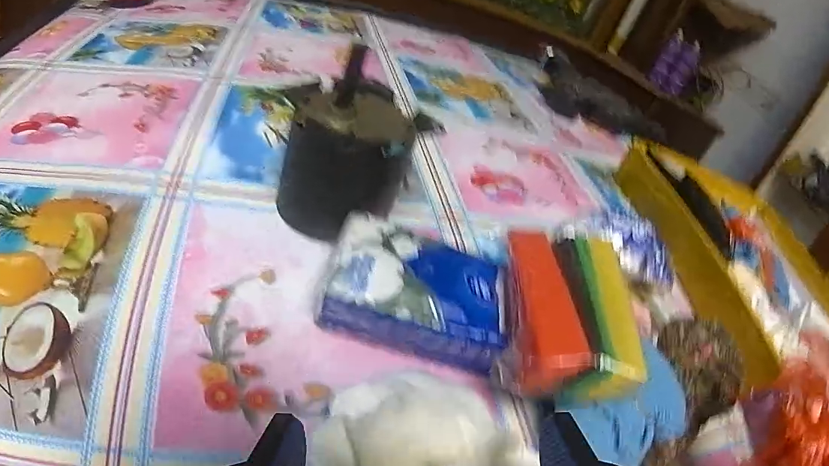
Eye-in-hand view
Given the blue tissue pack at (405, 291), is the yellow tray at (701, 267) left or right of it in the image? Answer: right
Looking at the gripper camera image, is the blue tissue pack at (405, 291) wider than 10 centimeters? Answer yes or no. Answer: no
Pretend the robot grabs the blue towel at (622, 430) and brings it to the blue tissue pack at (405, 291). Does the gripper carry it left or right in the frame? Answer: left
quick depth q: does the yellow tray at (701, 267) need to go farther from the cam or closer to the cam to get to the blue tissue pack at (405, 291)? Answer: closer
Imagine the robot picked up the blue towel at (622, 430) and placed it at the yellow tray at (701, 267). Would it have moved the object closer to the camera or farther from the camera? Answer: farther
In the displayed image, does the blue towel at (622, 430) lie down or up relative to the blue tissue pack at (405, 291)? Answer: down
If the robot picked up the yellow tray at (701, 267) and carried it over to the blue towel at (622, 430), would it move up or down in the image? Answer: down
